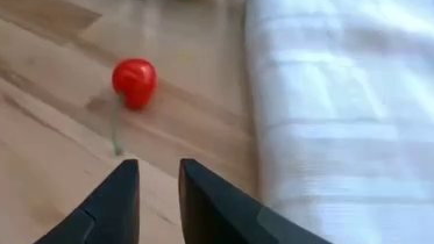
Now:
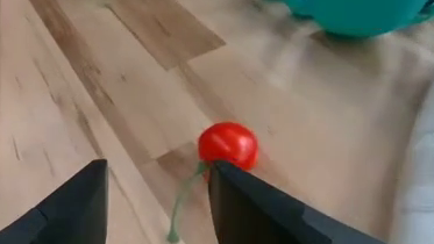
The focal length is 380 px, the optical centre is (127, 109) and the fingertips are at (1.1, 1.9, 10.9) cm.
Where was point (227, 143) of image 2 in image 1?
[133, 72]
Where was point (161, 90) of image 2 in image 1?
[66, 61]
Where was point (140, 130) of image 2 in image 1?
[62, 93]
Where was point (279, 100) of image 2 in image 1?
[156, 43]
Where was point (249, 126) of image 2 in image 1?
[145, 58]
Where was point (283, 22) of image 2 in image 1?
out of view
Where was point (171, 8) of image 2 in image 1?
[47, 0]
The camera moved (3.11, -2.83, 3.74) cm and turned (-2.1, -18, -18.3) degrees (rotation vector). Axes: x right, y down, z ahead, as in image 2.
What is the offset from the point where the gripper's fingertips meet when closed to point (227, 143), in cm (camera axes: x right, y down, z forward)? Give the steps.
Same point in image 1: (133, 72)
Lens distortion: small
With the camera's turn undone = (133, 72) rotated by (2.1, 18, 18.3) degrees = (270, 79)
Disparity in y = 79 - 143 = -64 px
Pixels from centre = 79 - 109 = -30 px
Depth = (focal length * move down - pixels from centre * move ahead) / disparity = (380 * (-2.83) - (-30) * 3.74) / (-64) = (-1075.4 - (-112.2)) / (-64) = -963.2 / (-64) = 15.1 cm
Right of the camera = (x - centre x) * depth / focal length = (227 - 127) * 15.1 / 380 = 4.0 cm
Down from the camera = (y - centre y) * depth / focal length = (143 - 109) * 15.1 / 380 = 1.4 cm
From the fingertips = (right, down, depth) - fingertips = (4.0, 1.4, 15.1) - (1.1, 1.9, 10.9) = (2.9, -0.5, 4.2) cm
Between the fingers? no
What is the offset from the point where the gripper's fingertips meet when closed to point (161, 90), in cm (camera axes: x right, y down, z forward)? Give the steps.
Same point in image 1: (66, 61)
Lens distortion: small
With the camera's turn undone = (66, 61) rotated by (2.1, 18, 18.3) degrees = (205, 49)
Disparity in x = 205 - 161 = 44 px
Pixels from centre = 205 - 127 = 78 px
Depth = (focal length * move right - pixels from centre * move ahead) / disparity = (380 * 3.11 - 78 * 3.74) / 44 = (1181.8 - 291.72) / 44 = 890.08 / 44 = 20.2 cm
Right of the camera = (x - centre x) * depth / focal length = (161 - 127) * 20.2 / 380 = 1.8 cm
Down from the camera = (y - centre y) * depth / focal length = (90 - 109) * 20.2 / 380 = -1.0 cm
From the fingertips = (right, down, depth) - fingertips = (1.8, -1.0, 20.2) - (1.1, 1.9, 10.9) = (0.7, -2.9, 9.3) cm
Between the fingers? no
